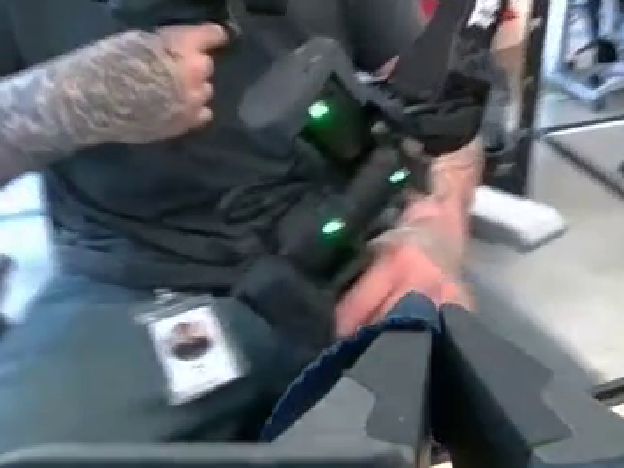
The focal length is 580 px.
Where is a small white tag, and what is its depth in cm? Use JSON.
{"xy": [199, 359], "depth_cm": 46.6}
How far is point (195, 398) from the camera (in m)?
0.440
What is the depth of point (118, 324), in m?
0.505
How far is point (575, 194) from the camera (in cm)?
238.3
